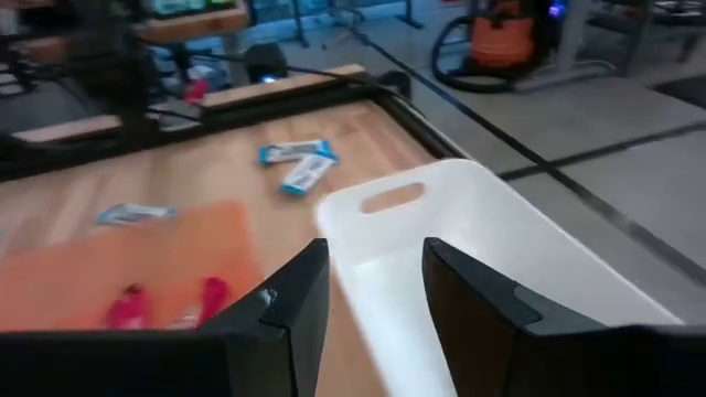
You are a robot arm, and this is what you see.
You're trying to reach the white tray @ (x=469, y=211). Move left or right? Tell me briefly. Looks like right.
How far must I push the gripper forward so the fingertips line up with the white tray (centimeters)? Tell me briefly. 18.6 cm forward.
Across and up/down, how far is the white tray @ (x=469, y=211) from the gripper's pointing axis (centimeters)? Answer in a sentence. Shift 8.9 cm right and 6.4 cm down.
